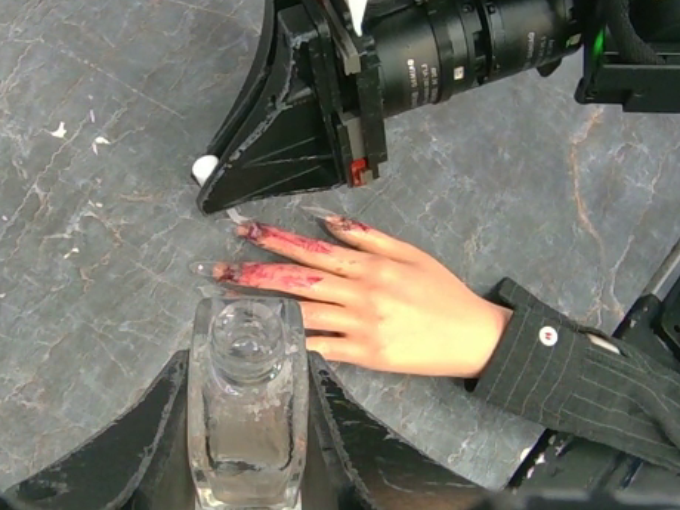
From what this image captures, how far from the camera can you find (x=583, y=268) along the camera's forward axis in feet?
1.636

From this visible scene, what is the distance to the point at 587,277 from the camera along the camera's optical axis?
49.8 centimetres

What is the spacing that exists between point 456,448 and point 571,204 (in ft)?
0.712

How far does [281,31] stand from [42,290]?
0.620 feet

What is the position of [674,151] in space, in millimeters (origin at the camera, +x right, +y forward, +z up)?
(280, 582, 87)

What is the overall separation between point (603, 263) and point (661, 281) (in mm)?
55

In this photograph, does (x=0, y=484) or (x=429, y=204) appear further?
(x=429, y=204)

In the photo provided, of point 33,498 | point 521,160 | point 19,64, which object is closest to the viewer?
point 33,498

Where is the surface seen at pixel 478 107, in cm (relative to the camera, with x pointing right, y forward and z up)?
(10.3, 50.8, 11.2)

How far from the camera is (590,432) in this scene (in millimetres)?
413

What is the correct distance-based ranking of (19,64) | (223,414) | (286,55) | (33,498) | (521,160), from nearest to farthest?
(33,498), (223,414), (286,55), (19,64), (521,160)

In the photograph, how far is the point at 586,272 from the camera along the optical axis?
1.635 feet

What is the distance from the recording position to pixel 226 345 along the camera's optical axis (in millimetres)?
126

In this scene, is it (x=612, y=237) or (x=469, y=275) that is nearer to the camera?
(x=469, y=275)

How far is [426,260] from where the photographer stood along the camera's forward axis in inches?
16.24

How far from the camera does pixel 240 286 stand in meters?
0.376

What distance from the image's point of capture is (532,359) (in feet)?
1.284

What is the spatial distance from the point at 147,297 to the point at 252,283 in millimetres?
62

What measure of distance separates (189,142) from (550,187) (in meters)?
0.277

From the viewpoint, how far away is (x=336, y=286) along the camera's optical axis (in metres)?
0.376

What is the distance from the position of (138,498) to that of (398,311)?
1.041ft

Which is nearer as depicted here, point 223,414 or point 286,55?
point 223,414

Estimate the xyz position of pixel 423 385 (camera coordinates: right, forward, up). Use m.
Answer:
(0.052, 0.413, -0.083)
